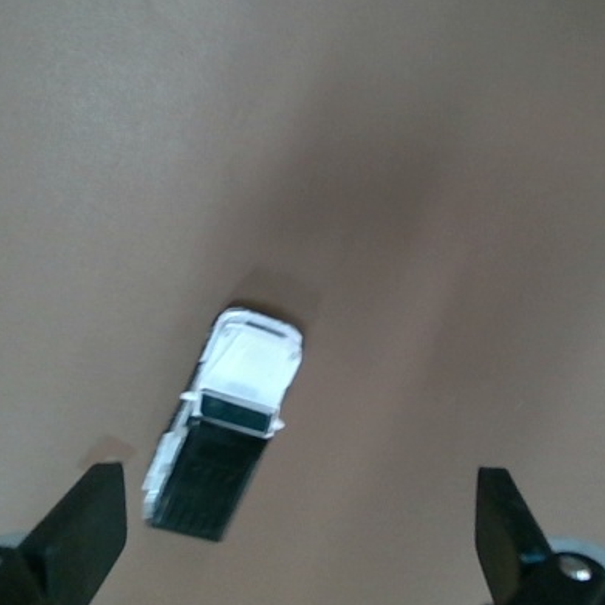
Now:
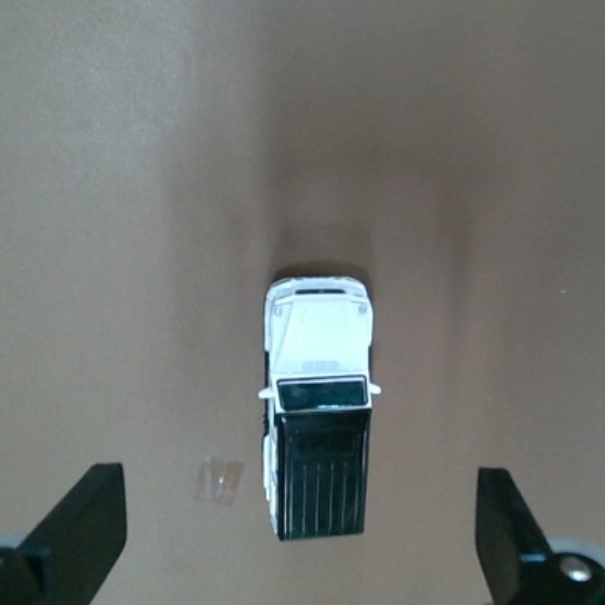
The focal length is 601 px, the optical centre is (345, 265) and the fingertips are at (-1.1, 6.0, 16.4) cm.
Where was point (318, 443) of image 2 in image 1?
[216, 452]
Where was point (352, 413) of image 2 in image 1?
[252, 437]
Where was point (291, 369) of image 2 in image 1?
[218, 383]
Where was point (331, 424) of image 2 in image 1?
[233, 440]
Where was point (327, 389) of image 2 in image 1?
[239, 410]
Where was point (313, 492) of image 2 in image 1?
[193, 493]
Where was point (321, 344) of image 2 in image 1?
[249, 372]
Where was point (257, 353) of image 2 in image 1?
[191, 360]
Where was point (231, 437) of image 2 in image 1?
[135, 423]
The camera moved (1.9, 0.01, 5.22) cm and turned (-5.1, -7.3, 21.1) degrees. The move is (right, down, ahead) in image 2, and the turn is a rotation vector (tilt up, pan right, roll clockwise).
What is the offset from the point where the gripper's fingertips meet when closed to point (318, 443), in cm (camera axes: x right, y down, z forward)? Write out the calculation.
Match in image 1: (216, 452)
Lens distortion: small
Without the rotation = (216, 452) rotated by (5.1, 7.3, -21.1) degrees = (358, 413)
Parallax in x = 358 - 318 = 40 px
Pixels from centre = 358 - 345 = 13 px
Depth = (focal length · move right - pixels from centre · move ahead) / parallax = (601 · 1.9 - 13 · 5.22) / 40 = (1141.9 - 67.86) / 40 = 1074.04 / 40 = 26.9 cm
Right of the camera = (x - centre x) · depth / focal length = (318 - 345) · 26.9 / 601 = -1.2 cm
Down from the camera = (y - centre y) · depth / focal length = (443 - 265) · 26.9 / 601 = 8.0 cm
Offset = (right, down, depth) - fingertips = (-1.2, 8.0, 26.9) - (-1.1, 6.0, 16.4) = (-0.1, 2.0, 10.5) cm
Would the fingertips close on that exact spot? no
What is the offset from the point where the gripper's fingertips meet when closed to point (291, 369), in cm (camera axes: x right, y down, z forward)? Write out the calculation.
Match in image 1: (218, 383)
Lens distortion: small
Without the rotation = (218, 383) rotated by (5.1, 7.3, -21.1) degrees = (336, 351)
Parallax in x = 336 - 291 = 45 px
Pixels from centre = 336 - 345 = -9 px
Depth = (focal length · move right - pixels from centre · move ahead) / parallax = (601 · 1.9 - (-9) · 5.22) / 45 = (1141.9 - (-46.98)) / 45 = 1188.88 / 45 = 26.4 cm
Right of the camera = (x - centre x) · depth / focal length = (291 - 345) · 26.4 / 601 = -2.4 cm
Down from the camera = (y - centre y) · depth / focal length = (369 - 265) · 26.4 / 601 = 4.6 cm
Offset = (right, down, depth) - fingertips = (-2.4, 4.6, 26.4) - (-1.1, 6.0, 16.4) = (-1.3, -1.4, 10.0) cm
Would the fingertips close on that exact spot? no
